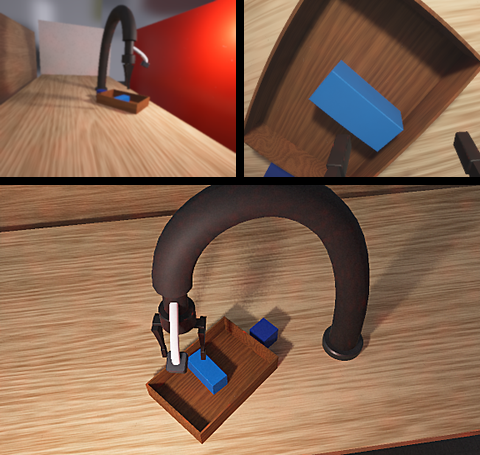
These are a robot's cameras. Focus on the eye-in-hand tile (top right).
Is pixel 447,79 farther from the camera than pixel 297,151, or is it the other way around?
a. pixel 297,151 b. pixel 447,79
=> a.
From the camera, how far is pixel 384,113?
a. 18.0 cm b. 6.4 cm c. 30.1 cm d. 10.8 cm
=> a.
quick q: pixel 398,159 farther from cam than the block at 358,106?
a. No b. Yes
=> b.
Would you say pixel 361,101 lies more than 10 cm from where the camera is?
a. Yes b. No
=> a.
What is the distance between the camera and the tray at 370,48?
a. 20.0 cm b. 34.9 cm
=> a.
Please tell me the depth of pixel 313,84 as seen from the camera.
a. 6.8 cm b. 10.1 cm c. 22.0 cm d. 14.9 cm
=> c.
